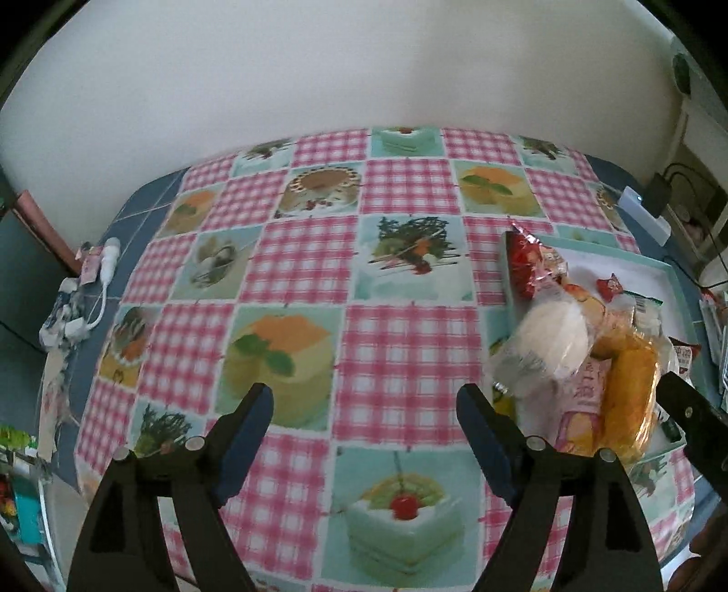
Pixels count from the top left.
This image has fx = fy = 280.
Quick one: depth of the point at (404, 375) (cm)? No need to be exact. The camera is 22 cm from the point at (404, 375).
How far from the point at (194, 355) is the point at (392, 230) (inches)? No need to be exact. Estimated: 10 in.
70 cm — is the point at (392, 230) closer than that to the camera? Yes
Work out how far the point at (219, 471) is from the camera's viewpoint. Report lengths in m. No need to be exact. That's 0.06 m.
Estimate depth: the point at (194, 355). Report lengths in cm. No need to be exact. Roughly 26 cm.
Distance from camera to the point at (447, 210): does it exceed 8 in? Yes
